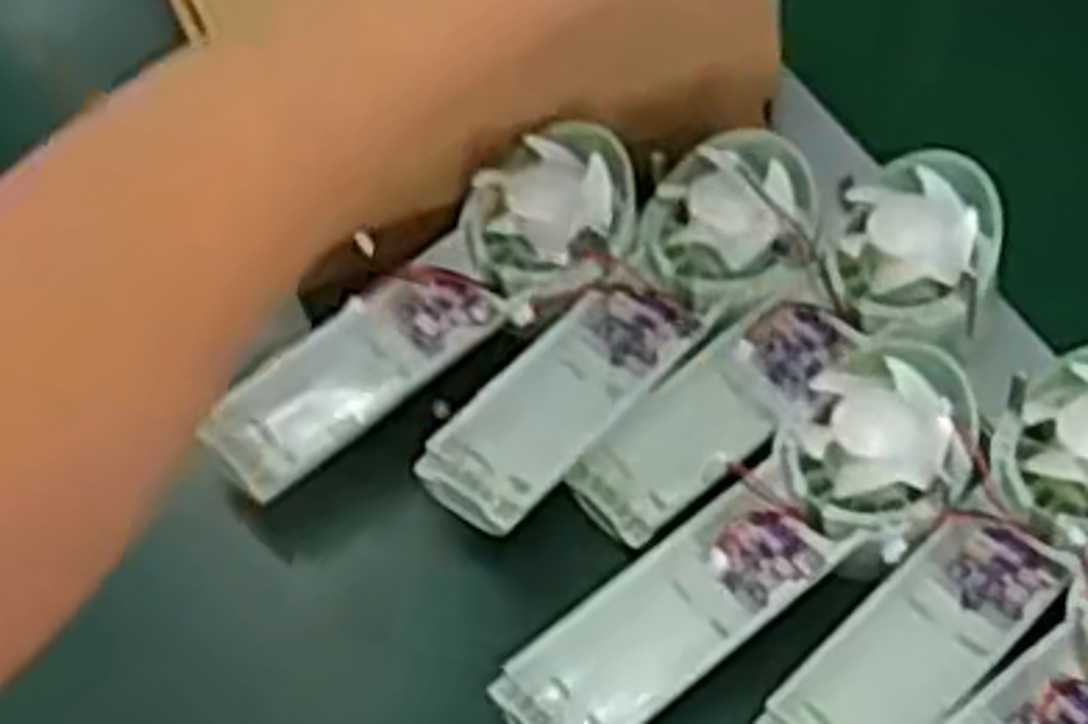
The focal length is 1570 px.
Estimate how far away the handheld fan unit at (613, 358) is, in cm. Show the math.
Opposite edges: (800, 153), (445, 508)
Actual size ≈ 17.1 cm
Size in pixels = sqrt((800 - 445)^2 + (508 - 153)^2) = 502 px
Depth = focal length * actual size / size in pixels = 1570 * 17.1 / 502 = 53.5 cm
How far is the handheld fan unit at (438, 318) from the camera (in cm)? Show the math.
Opposite edges: (224, 475), (627, 153)
Actual size ≈ 18.2 cm
Size in pixels = sqrt((627 - 224)^2 + (475 - 153)^2) = 516 px
Depth = focal length * actual size / size in pixels = 1570 * 18.2 / 516 = 55.4 cm
